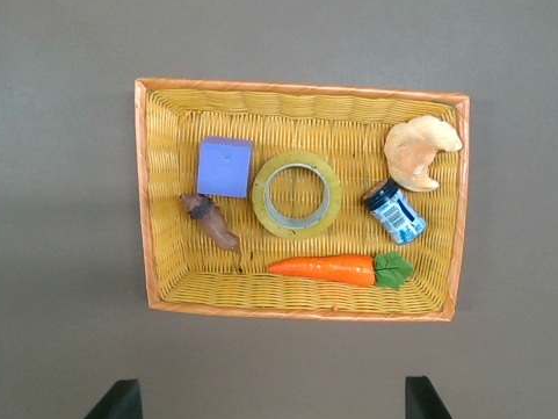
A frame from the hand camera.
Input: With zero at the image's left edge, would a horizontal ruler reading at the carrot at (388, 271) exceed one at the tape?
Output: yes
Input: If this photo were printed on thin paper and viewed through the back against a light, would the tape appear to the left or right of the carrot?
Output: right
